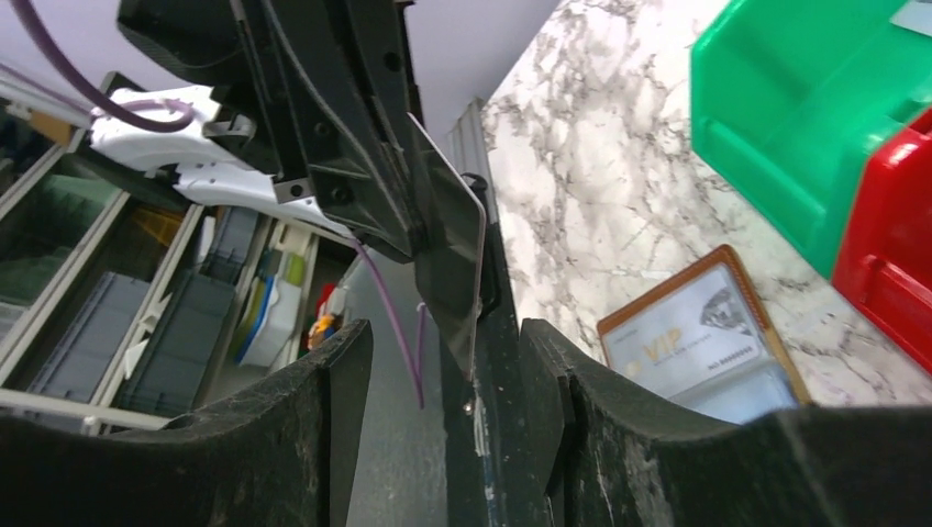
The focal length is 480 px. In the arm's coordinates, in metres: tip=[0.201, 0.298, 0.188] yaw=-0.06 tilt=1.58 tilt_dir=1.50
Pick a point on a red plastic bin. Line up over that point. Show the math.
Red plastic bin: pixel (881, 277)
Where the gripper would land: (757, 439)
Gap right in the picture ≈ 0.085 m
Gap up in the picture ≈ 0.022 m
Picture right, in the arm's axes = (cos(yaw), sin(yaw)) = (cos(-0.06), sin(-0.06)) = (0.998, -0.060)
Picture up, in the arm's axes = (-sin(yaw), cos(yaw)) = (0.060, 0.998)
Move = gap right × picture right + gap up × picture up = 0.085 × (0.998, -0.060) + 0.022 × (0.060, 0.998) = (0.086, 0.017) m
New position = tip + move = (0.201, 0.298) + (0.086, 0.017) = (0.287, 0.315) m
Distance to move = √(0.086² + 0.017²) = 0.088 m
Already lined up (within 0.02 m)? 0.088 ≥ 0.02, so no
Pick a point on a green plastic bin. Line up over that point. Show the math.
Green plastic bin: pixel (813, 74)
Where the gripper would land: (757, 439)
Gap right in the picture ≈ 0.112 m
Gap up in the picture ≈ 0.157 m
Picture right, in the arm's axes = (cos(yaw), sin(yaw)) = (cos(-0.06), sin(-0.06)) = (0.998, -0.060)
Picture up, in the arm's axes = (-sin(yaw), cos(yaw)) = (0.060, 0.998)
Move = gap right × picture right + gap up × picture up = 0.112 × (0.998, -0.060) + 0.157 × (0.060, 0.998) = (0.121, 0.150) m
New position = tip + move = (0.201, 0.298) + (0.121, 0.150) = (0.322, 0.448) m
Distance to move = √(0.121² + 0.150²) = 0.193 m
Already lined up (within 0.02 m)? 0.193 ≥ 0.02, so no
